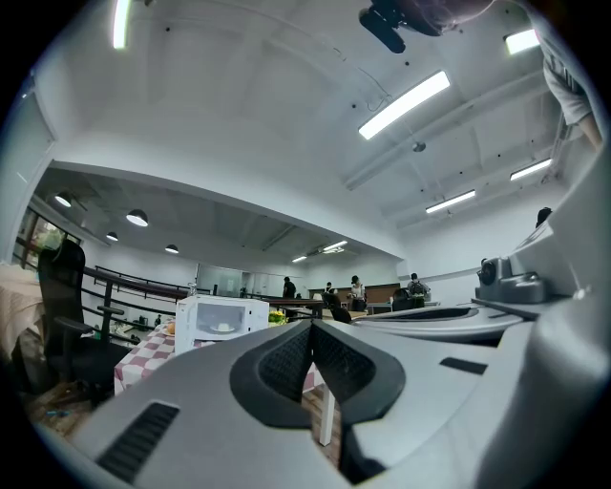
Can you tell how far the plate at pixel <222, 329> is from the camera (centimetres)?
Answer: 73.0 cm, roughly.
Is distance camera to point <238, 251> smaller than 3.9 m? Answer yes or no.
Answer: No
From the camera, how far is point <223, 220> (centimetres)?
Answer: The camera is 401.4 cm from point <223, 220>.
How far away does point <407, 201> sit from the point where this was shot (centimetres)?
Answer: Approximately 335.7 cm.
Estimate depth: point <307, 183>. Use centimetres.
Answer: I'd estimate 244.7 cm.
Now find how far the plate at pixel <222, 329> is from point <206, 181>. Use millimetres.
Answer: I'd say 1665 mm.
